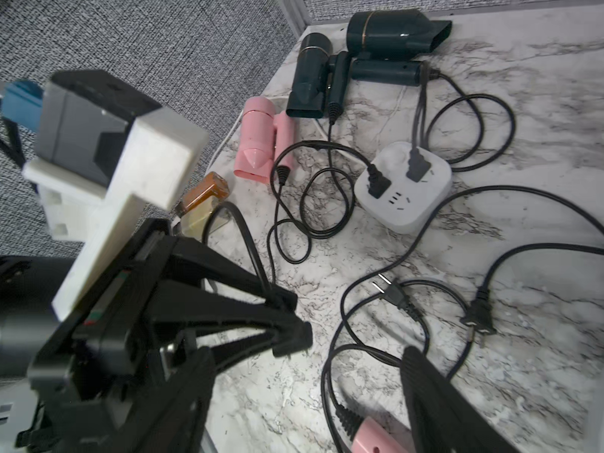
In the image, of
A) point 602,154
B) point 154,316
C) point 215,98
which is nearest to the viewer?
point 154,316

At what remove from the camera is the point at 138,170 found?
0.088 m

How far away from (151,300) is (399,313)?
258 millimetres

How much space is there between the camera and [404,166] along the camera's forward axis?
1.063ft

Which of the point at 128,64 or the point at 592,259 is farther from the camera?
the point at 128,64

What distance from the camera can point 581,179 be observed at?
0.253 meters

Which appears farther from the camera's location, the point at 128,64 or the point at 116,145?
the point at 128,64

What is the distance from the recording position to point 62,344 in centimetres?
9.8

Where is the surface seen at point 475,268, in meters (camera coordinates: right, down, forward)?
(0.189, 0.042, 0.271)

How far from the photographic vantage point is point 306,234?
382 millimetres

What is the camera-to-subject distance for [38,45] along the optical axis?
41.2cm

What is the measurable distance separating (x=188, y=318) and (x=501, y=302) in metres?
0.285

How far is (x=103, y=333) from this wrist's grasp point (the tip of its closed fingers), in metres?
0.079

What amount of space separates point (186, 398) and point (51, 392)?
0.057 m

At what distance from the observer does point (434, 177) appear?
0.301m

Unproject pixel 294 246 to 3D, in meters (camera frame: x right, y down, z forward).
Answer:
(-0.012, 0.028, 0.400)

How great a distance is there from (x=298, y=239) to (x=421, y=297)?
19.1 cm

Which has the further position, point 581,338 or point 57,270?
point 581,338

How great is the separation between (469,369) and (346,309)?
0.443ft

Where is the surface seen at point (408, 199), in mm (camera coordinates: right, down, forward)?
(131, -32, 307)

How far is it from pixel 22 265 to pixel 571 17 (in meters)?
0.595

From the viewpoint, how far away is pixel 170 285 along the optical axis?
0.405 ft

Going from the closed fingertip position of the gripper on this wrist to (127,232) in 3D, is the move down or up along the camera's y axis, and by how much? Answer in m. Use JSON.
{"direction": "up", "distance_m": 0.046}

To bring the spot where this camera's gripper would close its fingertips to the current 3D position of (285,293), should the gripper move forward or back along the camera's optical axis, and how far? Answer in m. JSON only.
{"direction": "forward", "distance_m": 0.067}

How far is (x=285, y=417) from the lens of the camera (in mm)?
311

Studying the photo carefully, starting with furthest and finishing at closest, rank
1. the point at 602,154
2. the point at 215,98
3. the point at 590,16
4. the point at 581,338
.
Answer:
the point at 215,98 → the point at 590,16 → the point at 602,154 → the point at 581,338

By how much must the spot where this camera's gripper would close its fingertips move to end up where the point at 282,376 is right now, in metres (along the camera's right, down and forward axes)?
(-0.028, 0.132, 0.236)
